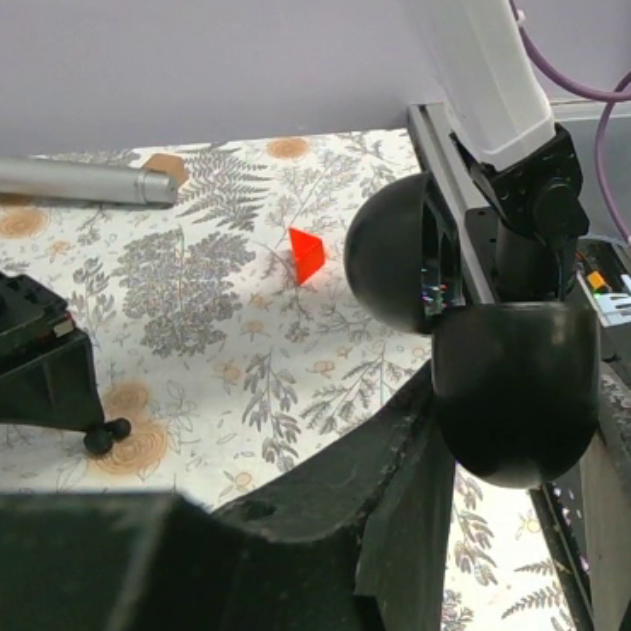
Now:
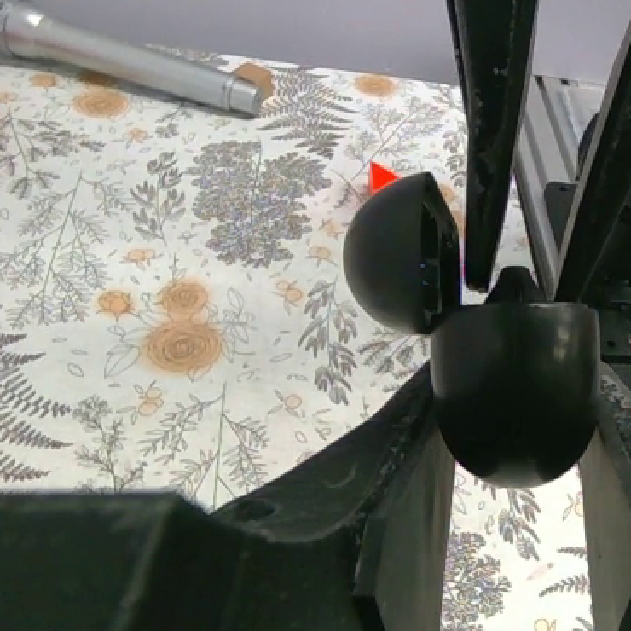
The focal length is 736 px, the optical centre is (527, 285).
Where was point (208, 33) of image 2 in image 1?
[118, 130]
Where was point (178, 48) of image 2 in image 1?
[91, 150]
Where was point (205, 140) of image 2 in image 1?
[127, 239]
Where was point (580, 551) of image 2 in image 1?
[540, 566]
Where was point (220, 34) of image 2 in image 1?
[130, 129]
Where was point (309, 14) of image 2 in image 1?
[210, 92]
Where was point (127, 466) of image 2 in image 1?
hidden
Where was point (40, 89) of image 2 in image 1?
out of view
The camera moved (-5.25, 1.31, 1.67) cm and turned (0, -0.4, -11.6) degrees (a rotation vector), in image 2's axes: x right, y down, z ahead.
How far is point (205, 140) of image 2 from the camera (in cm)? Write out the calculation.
Match in image 1: (127, 239)
Lens distortion: small
Without the rotation = (127, 239) rotated by (0, 0.4, 11.6) degrees = (151, 160)
Parallax in x = 151 - 205 = -54 px
Pixels from centre = 151 - 527 = -376 px
Depth = (focal length * move right - pixels from centre * move ahead) / parallax = (736 * (-5.25) - (-376) * 1.67) / (-54) = (-3864 - (-627.92)) / (-54) = -3236.08 / (-54) = 59.9 cm
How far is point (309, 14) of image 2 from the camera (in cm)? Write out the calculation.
Match in image 1: (210, 92)
Lens distortion: small
Without the rotation = (210, 92) rotated by (0, 0.4, 11.6) degrees = (261, 33)
Parallax in x = 261 - 309 = -48 px
Pixels from centre = 261 - 527 = -266 px
Depth = (focal length * move right - pixels from centre * move ahead) / parallax = (736 * (-5.25) - (-266) * 1.67) / (-48) = (-3864 - (-444.22)) / (-48) = -3419.78 / (-48) = 71.2 cm
